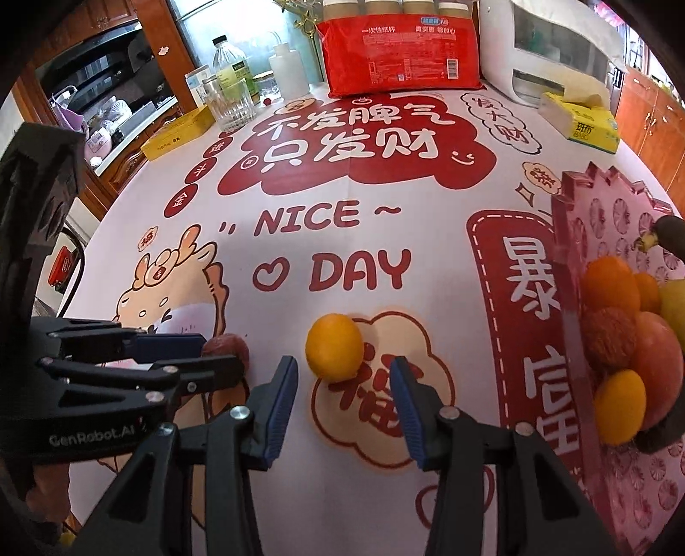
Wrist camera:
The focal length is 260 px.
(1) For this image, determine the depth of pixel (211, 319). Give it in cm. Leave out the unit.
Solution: 18.1
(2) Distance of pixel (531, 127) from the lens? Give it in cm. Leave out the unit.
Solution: 25.2
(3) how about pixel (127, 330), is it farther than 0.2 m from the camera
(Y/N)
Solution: N
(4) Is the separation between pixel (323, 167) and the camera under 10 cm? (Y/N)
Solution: N
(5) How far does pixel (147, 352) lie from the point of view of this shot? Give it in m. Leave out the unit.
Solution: 0.123
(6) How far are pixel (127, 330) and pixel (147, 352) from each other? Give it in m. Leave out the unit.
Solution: 0.020
